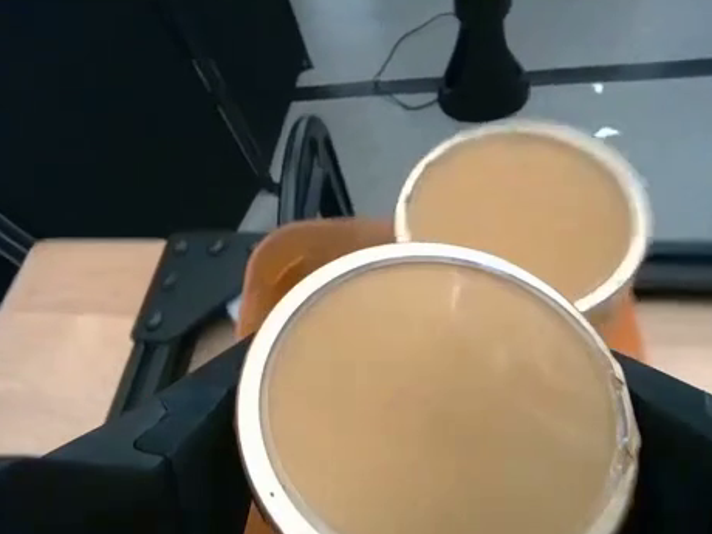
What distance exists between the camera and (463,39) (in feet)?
4.333

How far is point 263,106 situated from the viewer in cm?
146.2

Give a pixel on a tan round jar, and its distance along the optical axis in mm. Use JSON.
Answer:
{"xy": [437, 395], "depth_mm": 85}

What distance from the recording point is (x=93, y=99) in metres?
0.865

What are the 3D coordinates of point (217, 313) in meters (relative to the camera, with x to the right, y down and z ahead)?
(-0.064, 0.022, 0.233)

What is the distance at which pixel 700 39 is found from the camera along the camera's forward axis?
1.411 meters

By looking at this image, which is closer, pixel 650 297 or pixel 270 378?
pixel 270 378

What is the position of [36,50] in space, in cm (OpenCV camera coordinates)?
(-48.0, -32.6, 75.4)

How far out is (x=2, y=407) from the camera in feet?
0.815

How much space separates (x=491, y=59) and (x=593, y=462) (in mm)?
1441

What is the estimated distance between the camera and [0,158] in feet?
2.391

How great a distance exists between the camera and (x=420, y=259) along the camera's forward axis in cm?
9.6

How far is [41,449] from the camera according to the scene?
23.1 cm

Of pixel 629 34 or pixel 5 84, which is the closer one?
pixel 5 84

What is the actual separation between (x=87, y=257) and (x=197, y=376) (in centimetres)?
25.5

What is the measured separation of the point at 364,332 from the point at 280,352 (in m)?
0.015

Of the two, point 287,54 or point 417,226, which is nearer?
point 417,226

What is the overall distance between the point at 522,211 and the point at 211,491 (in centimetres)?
8.5
